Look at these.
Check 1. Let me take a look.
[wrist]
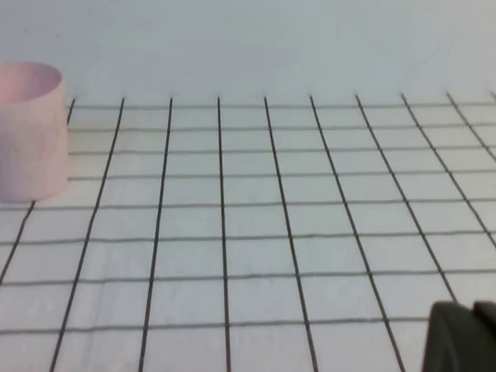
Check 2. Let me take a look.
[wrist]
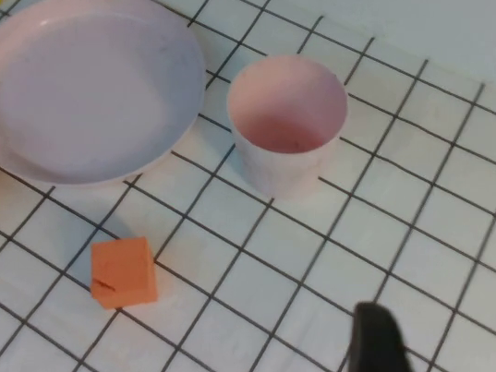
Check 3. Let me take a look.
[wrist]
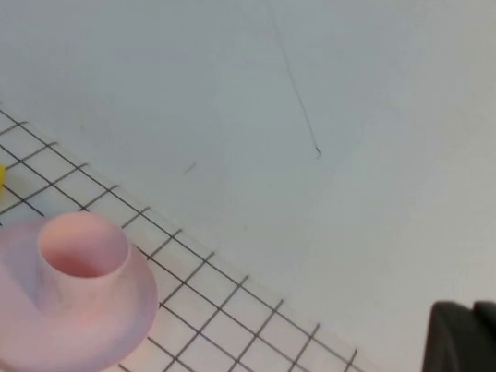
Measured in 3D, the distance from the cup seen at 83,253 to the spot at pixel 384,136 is 297 mm.
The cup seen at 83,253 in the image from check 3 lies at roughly 528 mm from the camera.
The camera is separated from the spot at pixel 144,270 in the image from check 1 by 391 mm.
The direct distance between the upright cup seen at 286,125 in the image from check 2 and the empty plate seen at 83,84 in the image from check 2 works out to 179 mm.
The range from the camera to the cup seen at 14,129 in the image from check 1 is 403 mm.
